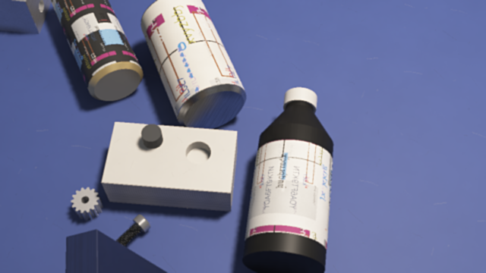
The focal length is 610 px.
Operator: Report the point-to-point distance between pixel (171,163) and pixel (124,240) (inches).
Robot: 3.0 inches
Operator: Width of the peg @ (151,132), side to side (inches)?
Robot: 0.7 inches
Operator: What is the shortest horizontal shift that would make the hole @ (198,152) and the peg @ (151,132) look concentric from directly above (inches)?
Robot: 1.6 inches
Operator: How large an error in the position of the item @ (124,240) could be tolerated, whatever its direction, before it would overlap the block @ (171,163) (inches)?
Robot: 0.5 inches
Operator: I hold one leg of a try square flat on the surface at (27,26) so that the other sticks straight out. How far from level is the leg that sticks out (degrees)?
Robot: 0°
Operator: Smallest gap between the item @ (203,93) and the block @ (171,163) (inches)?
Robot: 0.4 inches
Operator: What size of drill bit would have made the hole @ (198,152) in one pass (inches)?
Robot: 0.9 inches
